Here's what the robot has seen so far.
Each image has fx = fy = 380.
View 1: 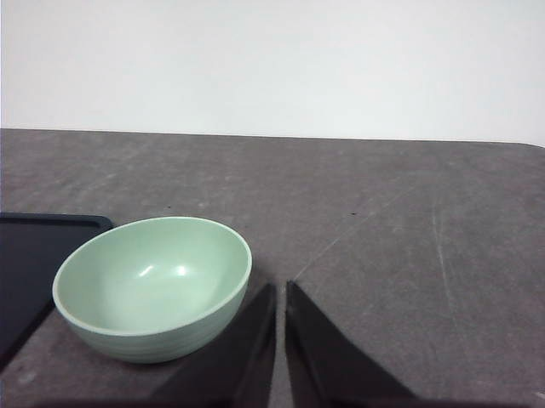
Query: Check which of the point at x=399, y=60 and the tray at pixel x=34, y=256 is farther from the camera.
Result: the point at x=399, y=60
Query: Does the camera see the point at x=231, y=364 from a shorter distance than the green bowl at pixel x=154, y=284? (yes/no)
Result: yes
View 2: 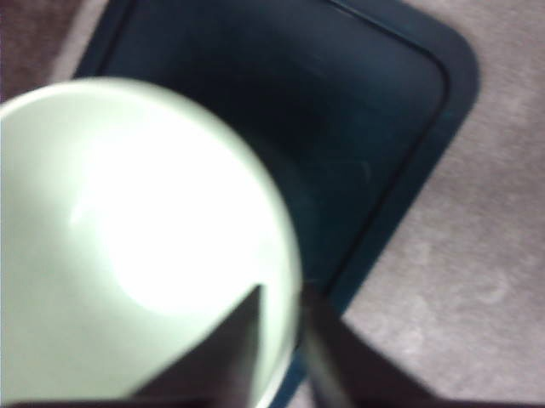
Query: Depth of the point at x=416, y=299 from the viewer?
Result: around 0.169 metres
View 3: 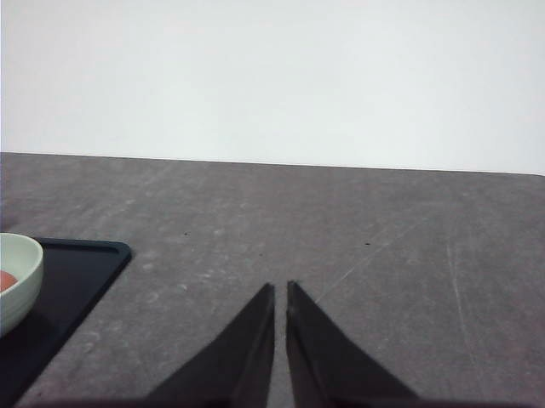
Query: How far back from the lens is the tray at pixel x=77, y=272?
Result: around 0.396 metres
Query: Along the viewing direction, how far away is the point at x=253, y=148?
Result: around 0.735 metres
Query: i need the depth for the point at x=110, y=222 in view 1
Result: around 0.424 metres
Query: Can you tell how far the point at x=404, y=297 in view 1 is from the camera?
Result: around 0.335 metres
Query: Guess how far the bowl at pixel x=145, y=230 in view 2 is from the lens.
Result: around 0.167 metres
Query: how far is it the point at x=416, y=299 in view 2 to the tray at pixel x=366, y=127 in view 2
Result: around 0.078 metres
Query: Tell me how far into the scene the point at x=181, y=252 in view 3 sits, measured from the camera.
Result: around 0.441 metres
